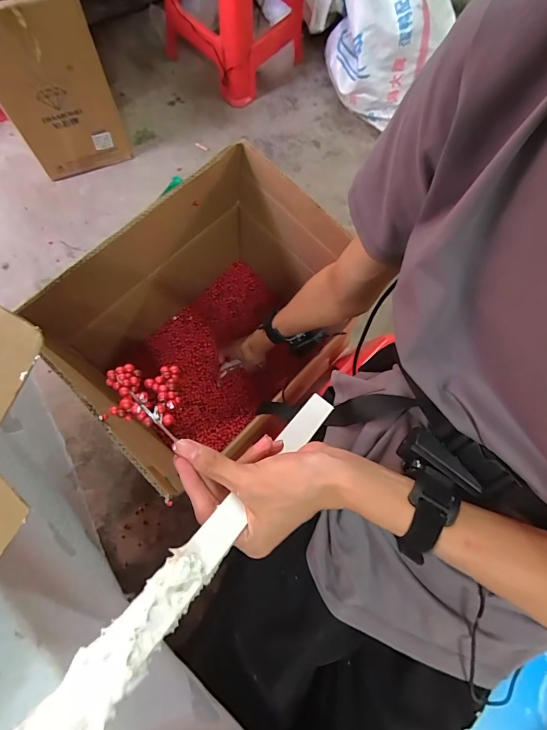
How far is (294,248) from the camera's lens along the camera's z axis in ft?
2.099

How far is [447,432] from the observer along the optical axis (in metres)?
0.338

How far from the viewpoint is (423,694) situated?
41.1 centimetres

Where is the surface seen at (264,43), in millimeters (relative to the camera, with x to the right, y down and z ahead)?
(-29, -1013, 1168)

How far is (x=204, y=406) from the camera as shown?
80.8 centimetres

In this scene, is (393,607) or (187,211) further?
(187,211)

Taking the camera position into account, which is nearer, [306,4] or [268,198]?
[268,198]

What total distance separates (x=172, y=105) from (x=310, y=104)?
0.477 metres

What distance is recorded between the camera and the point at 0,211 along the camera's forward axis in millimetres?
1122

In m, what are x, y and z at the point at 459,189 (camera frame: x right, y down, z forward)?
(0.116, -0.109, 0.230)

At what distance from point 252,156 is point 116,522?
0.868 metres

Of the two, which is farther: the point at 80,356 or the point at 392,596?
the point at 80,356

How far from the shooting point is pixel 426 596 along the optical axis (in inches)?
14.99

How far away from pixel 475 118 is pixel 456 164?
1.04 inches

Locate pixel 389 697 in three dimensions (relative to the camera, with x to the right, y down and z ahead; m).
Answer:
(0.126, 0.360, 0.412)

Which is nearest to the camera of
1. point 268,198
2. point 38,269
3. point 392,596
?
point 392,596

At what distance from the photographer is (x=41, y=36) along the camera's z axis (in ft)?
2.645

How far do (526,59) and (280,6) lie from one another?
154.7cm

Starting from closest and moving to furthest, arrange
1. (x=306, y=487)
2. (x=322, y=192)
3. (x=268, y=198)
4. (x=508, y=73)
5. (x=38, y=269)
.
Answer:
1. (x=508, y=73)
2. (x=306, y=487)
3. (x=268, y=198)
4. (x=38, y=269)
5. (x=322, y=192)

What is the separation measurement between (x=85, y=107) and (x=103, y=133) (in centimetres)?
8.6

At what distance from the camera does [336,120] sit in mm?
1266

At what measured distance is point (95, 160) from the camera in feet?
3.718

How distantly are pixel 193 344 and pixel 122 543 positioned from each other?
0.514 m
